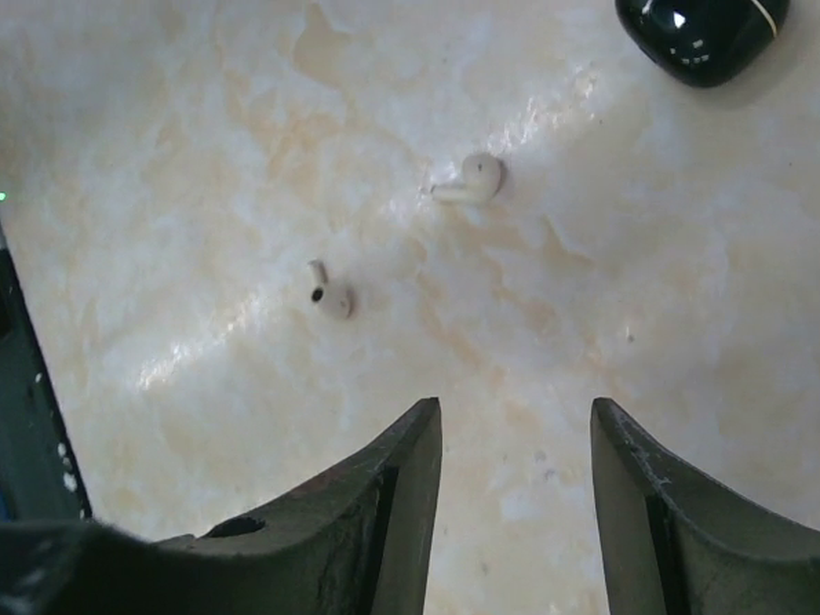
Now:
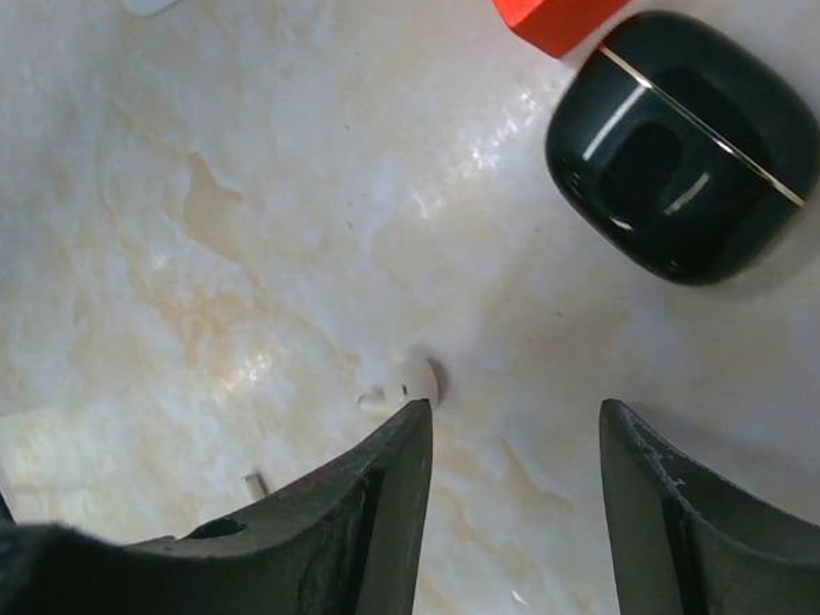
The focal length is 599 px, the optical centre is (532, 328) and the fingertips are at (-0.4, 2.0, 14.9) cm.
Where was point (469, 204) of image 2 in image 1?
[546, 45]
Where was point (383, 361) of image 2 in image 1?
[454, 162]
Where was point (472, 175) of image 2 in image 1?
[552, 23]
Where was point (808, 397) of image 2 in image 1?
[764, 173]
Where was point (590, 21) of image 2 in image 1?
out of view
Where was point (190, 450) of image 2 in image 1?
[256, 249]
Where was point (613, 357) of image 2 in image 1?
[633, 153]
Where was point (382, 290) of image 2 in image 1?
[462, 108]
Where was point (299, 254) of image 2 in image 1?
[396, 82]
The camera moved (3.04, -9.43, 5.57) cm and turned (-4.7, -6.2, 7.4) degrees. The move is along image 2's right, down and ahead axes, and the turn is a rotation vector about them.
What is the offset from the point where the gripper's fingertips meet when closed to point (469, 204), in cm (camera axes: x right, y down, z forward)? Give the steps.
Match in image 1: (546, 45)
Lens distortion: small
Corrected for the turn = (546, 45) rotated by (4.7, 6.2, -7.4) degrees = (571, -23)
Shift in y = -23 - 204 = -227 px
Pixels from centre = -23 - 328 = -351 px
Depth = (focal length · move down - pixels from centre · move ahead) / shift = (599 · (-9.43) - (-351) · 5.57) / (-227) = (-5648.57 - (-1955.07)) / (-227) = -3693.5 / (-227) = 16.3 cm
Right of the camera = (x - centre x) · depth / focal length = (469 - 532) · 16.3 / 599 = -1.7 cm
Down from the camera = (y - centre y) · depth / focal length = (204 - 328) · 16.3 / 599 = -3.4 cm
Offset = (right, down, depth) - fingertips = (-1.7, -3.4, 16.3) - (-0.4, 2.0, 14.9) = (-1.3, -5.4, 1.4) cm
Between the fingers? no
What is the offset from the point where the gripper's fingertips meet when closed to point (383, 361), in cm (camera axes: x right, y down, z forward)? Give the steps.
Match in image 1: (454, 162)
Lens distortion: small
Corrected for the turn = (454, 162) rotated by (4.7, 6.2, -7.4) degrees = (494, 117)
Shift in y = 117 - 361 = -244 px
Pixels from centre = 117 - 328 = -211 px
Depth = (focal length · move down - pixels from centre · move ahead) / shift = (599 · (-9.43) - (-211) · 5.57) / (-244) = (-5648.57 - (-1175.27)) / (-244) = -4473.3 / (-244) = 18.3 cm
Right of the camera = (x - centre x) · depth / focal length = (383 - 532) · 18.3 / 599 = -4.6 cm
Down from the camera = (y - centre y) · depth / focal length = (361 - 328) · 18.3 / 599 = 1.0 cm
Offset = (right, down, depth) - fingertips = (-4.6, 1.0, 18.3) - (-0.4, 2.0, 14.9) = (-4.2, -1.0, 3.4) cm
Between the fingers? no
